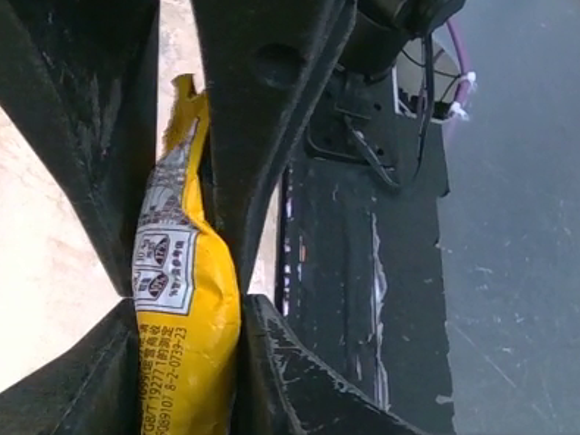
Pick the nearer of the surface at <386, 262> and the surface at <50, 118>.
The surface at <50, 118> is nearer.
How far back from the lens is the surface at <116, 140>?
Somewhere near 5.1 inches.
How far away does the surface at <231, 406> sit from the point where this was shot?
The depth is 4.7 inches.
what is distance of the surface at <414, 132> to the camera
The camera is 19.1 inches from the surface at <414, 132>.
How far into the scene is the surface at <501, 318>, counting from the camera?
It's 17.4 inches away.
